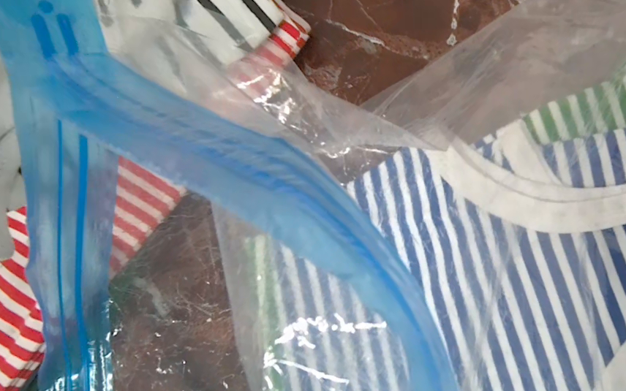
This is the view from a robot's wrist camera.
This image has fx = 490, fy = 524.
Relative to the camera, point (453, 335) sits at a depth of 0.22 m.
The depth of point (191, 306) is 0.31 m.
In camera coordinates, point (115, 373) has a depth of 0.32 m.
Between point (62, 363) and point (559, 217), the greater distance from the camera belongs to point (62, 363).
